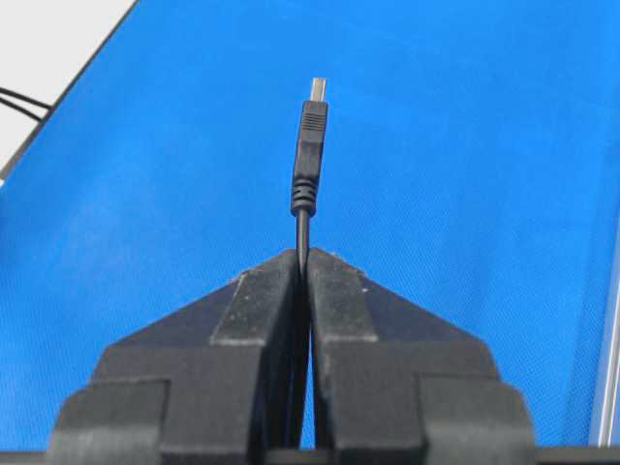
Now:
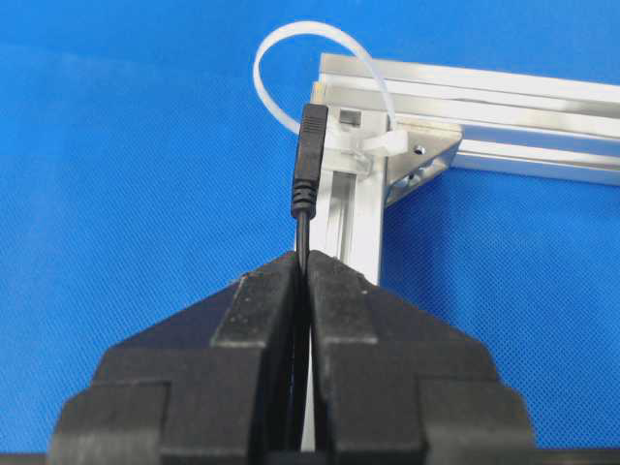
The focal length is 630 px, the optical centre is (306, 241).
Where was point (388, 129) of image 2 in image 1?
out of view
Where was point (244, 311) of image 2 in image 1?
on the gripper
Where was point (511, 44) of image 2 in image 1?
out of view
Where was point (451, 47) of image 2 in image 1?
out of view
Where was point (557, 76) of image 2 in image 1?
out of view
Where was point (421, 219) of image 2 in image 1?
out of view
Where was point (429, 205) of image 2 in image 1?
out of view
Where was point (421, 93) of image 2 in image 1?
out of view
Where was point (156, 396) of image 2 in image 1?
on the gripper
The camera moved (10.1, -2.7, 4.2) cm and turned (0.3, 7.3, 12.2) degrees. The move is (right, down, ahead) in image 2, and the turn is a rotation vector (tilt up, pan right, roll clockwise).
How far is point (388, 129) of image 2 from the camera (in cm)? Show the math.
In image 1: out of view, so can't triangulate
Depth ≈ 23.0 cm
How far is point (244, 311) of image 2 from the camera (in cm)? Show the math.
In image 1: it moves with the camera, so can't triangulate
Depth ≈ 10.2 cm
